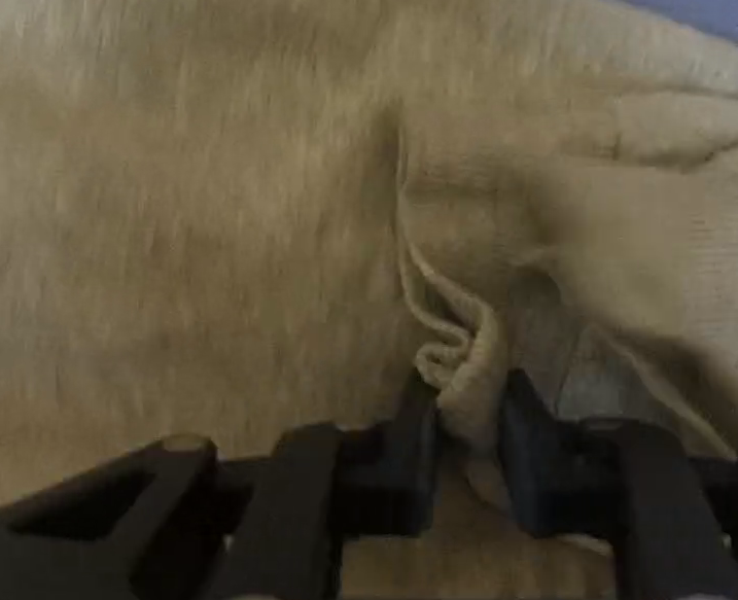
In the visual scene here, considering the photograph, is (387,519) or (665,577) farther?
(387,519)

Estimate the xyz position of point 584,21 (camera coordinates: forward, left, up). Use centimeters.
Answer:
(17.8, -5.3, 7.0)

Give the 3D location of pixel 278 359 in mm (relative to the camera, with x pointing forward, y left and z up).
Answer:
(147, 17, -12)

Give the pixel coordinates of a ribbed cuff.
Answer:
(459, 367)

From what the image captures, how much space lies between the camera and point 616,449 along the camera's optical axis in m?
0.096

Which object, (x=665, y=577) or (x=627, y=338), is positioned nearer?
(x=665, y=577)

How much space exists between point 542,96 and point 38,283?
0.117m

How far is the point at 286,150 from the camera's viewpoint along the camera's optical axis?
0.520 ft

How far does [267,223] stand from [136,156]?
31 mm

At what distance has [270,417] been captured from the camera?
0.143m

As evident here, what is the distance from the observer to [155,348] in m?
0.144

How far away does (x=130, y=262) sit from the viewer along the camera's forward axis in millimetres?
147

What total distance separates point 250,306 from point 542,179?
0.063m

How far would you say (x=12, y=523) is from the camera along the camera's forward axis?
0.079 metres

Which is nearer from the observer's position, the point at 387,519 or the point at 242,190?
the point at 387,519

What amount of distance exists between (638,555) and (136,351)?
0.338 feet

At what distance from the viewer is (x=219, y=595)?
6.8 cm

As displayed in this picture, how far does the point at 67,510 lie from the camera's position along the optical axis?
8.5 cm
